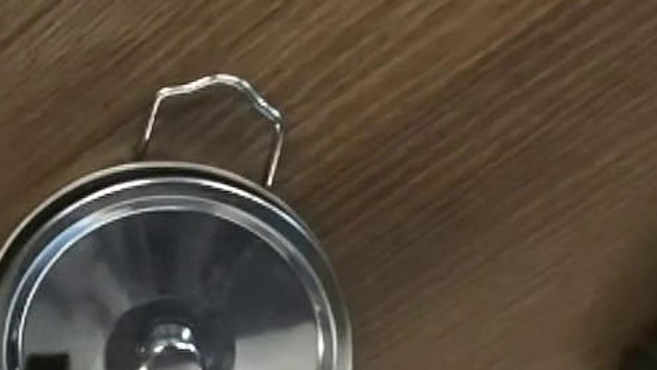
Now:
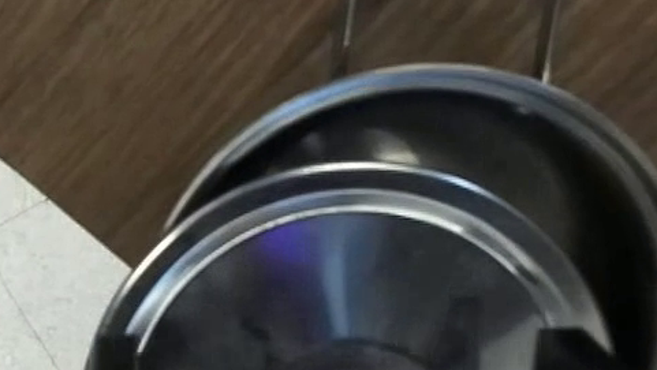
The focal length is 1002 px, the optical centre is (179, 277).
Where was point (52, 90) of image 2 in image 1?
out of view
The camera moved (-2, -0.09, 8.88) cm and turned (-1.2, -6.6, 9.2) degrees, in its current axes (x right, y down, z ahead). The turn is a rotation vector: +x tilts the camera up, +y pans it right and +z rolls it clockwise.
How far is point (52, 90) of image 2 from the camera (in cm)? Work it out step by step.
Match in image 1: out of view, so can't triangulate
Depth ≈ 19.8 cm
